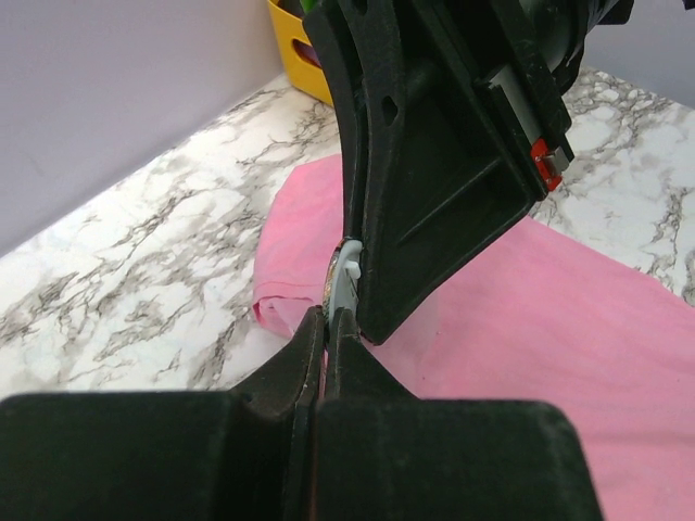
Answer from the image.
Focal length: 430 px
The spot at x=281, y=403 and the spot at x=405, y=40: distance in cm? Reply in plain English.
About 12.1 centimeters apart.
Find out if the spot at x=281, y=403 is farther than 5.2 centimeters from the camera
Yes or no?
Yes
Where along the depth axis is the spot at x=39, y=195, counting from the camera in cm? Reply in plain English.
Depth: 42.9 centimeters.
